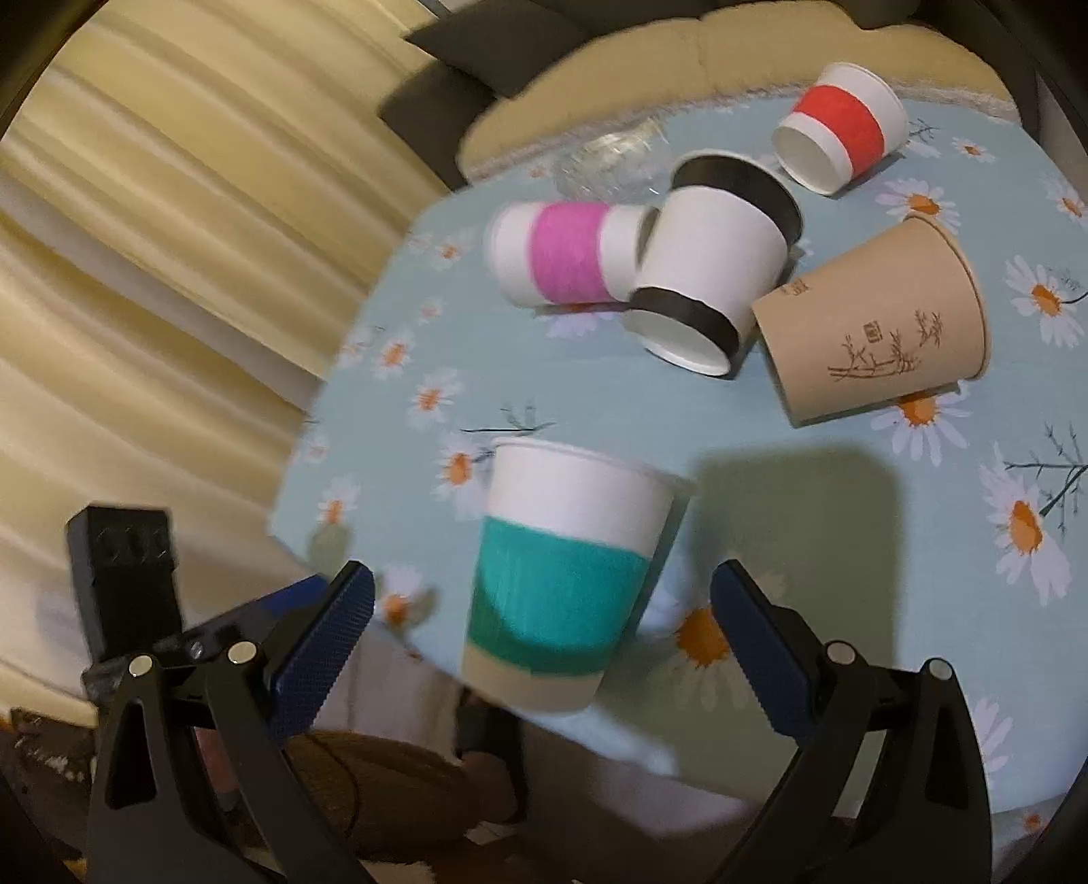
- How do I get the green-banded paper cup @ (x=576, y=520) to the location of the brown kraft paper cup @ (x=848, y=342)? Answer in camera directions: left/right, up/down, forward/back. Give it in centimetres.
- 9 cm to the right, 6 cm up and 2 cm back
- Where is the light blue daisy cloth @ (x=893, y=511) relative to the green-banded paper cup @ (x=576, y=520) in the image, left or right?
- right
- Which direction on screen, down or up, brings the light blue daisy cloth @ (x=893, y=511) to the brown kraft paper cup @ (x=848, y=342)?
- up
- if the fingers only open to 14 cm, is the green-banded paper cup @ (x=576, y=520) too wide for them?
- no
